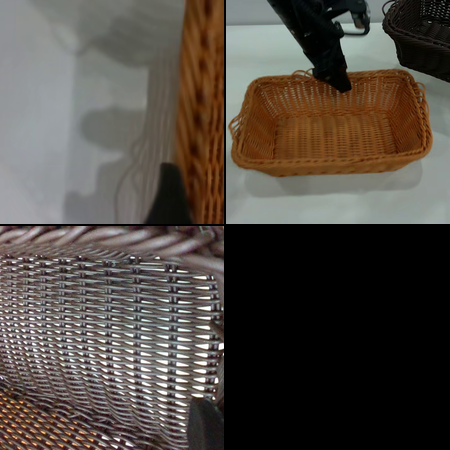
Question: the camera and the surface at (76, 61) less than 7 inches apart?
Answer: No

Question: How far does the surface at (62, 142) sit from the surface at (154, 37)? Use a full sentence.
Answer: As the crow flies, the surface at (154, 37) to the surface at (62, 142) is 5 inches.

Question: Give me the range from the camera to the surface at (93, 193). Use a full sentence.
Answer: In camera coordinates, the surface at (93, 193) has a depth of 9 inches.

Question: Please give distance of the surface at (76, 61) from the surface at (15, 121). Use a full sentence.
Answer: Between the surface at (76, 61) and the surface at (15, 121), the distance is 3 inches.

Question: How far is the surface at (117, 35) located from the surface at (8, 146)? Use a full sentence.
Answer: A straight line from the surface at (117, 35) to the surface at (8, 146) would be 5 inches long.

